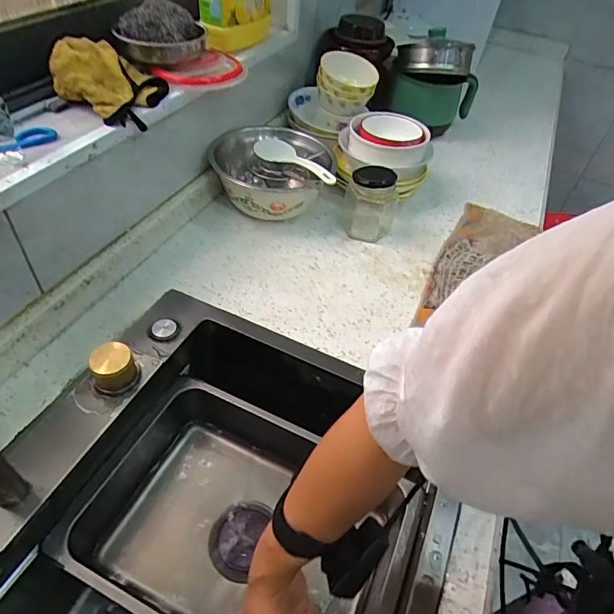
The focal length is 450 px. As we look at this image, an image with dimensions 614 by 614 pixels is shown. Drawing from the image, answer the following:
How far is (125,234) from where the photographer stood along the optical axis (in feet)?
2.120

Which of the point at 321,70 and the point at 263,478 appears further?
the point at 321,70

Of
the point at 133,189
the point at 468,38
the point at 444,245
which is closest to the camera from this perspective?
the point at 133,189

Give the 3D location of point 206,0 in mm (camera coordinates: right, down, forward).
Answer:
(-156, -478, 708)

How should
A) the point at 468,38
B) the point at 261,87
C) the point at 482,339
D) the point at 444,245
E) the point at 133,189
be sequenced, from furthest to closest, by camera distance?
the point at 468,38, the point at 261,87, the point at 444,245, the point at 133,189, the point at 482,339

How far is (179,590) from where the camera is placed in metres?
0.518

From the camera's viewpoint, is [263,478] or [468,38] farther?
[468,38]

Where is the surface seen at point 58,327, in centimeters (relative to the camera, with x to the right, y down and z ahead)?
(-31.3, 2.6, 57.1)

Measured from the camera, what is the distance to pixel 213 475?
60.5 cm

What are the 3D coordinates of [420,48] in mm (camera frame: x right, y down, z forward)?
(230, -526, 922)

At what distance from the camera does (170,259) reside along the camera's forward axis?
0.693m

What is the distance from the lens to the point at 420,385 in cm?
28.3

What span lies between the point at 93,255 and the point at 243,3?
46.2 centimetres

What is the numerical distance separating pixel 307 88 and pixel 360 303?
1.781 ft

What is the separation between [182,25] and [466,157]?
68.8cm

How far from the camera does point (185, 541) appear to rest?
0.557m

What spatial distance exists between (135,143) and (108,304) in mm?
218

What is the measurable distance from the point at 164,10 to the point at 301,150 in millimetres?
288

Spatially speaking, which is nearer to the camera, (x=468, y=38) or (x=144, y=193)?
(x=144, y=193)

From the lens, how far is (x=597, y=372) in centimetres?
20.1

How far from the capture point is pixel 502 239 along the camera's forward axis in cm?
80.9

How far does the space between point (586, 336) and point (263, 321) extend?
0.464 m

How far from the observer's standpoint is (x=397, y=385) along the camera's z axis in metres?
0.325
